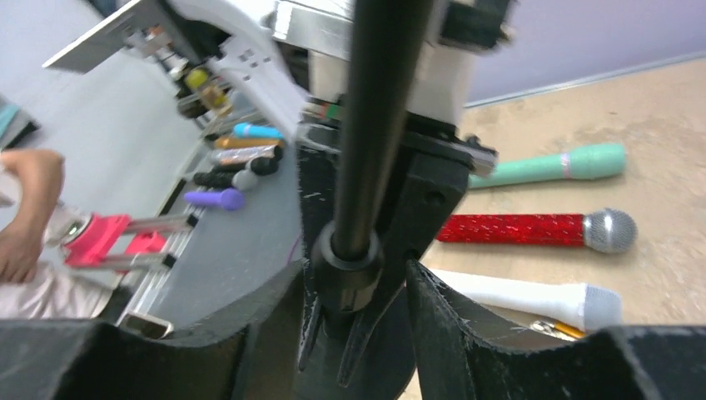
State the lateral offset of the white microphone at x=582, y=304 with respect to the gripper tips.
1. 22.3 cm right
2. 22.3 cm left
1. 22.3 cm right
From the tips of the fingers, how far forward along the approach axis is the white microphone at x=582, y=304?
1. 4.5 cm
2. 8.9 cm
2. 8.9 cm
